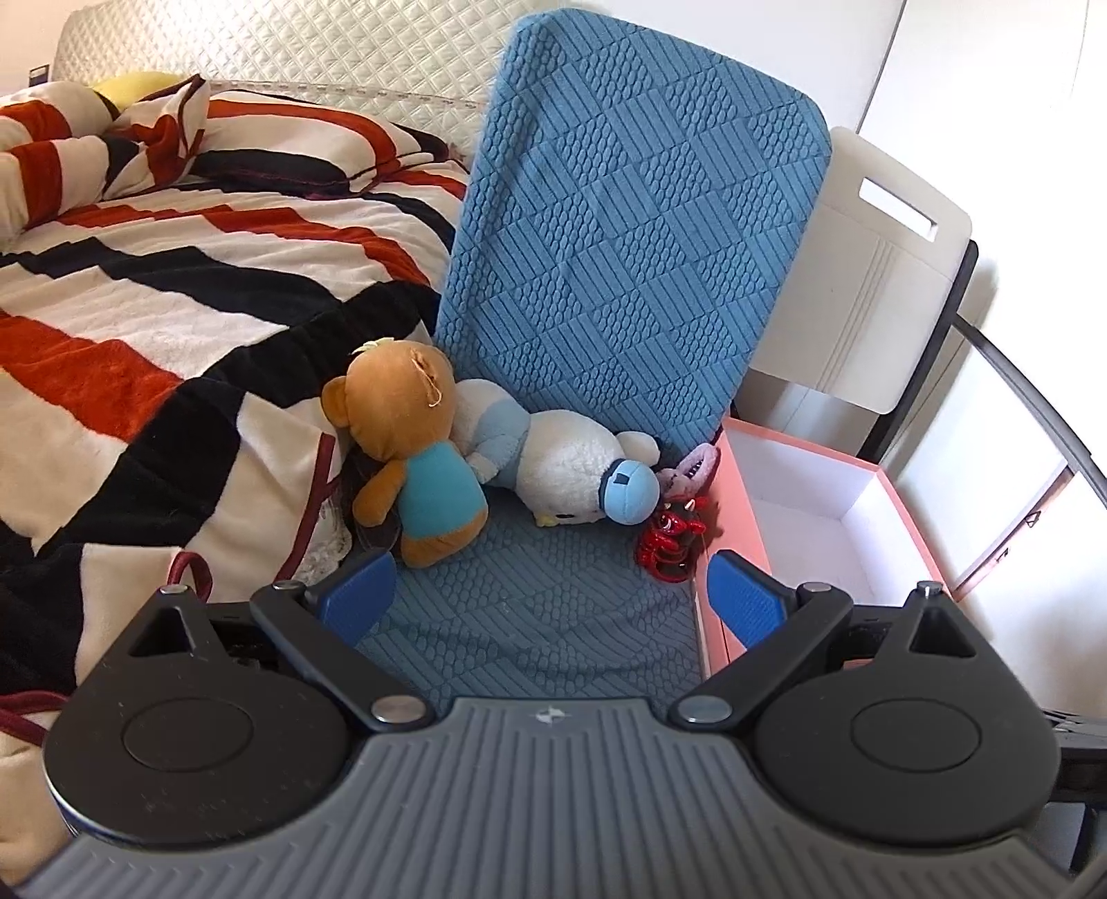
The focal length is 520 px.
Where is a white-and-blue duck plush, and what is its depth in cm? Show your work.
Position in the image: (574, 472)
Opposite edges: (533, 514), (568, 410)
Size in pixels = √((568 - 533)² + (514 - 410)²) = 110 px
Physical size ≈ 11.9 cm
Depth = focal length × physical size / size in pixels = 520 × 11.9 / 110 = 56.3 cm
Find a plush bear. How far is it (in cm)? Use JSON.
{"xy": [394, 397], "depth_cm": 44.5}
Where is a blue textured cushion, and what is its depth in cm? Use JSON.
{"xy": [643, 185], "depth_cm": 48.4}
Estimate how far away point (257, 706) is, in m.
0.056
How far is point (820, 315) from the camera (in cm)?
61.0
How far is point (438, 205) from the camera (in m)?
0.839
